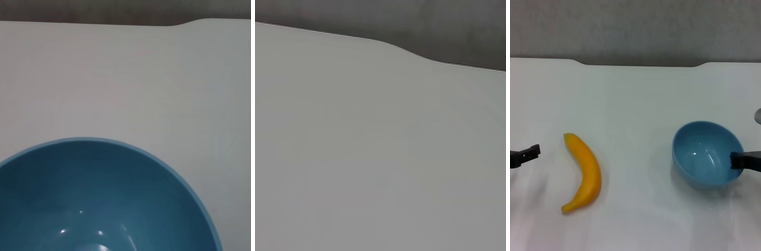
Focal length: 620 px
Prompt: I'd like the distance from the camera to pixel (309, 108).
Response: Approximately 16.6 inches

Prompt: I want to know how far pixel (446, 205) is from the camera.
Response: Approximately 14.6 inches

Prompt: how far between pixel (309, 108) and pixel (499, 235)
Response: Approximately 5.9 inches

Prompt: What's nearer the camera in this picture, pixel (343, 90) or pixel (499, 235)?
Response: Pixel (499, 235)

Prompt: In this picture, how far from the camera is pixel (260, 188)?
Response: Approximately 13.9 inches

Prompt: please estimate depth for pixel (332, 94)
Response: Approximately 17.3 inches

Prompt: Need depth of pixel (487, 142) from the camera.
Response: Approximately 17.2 inches

Prompt: How far is pixel (487, 142) located from pixel (260, 188)?
Response: Approximately 6.5 inches

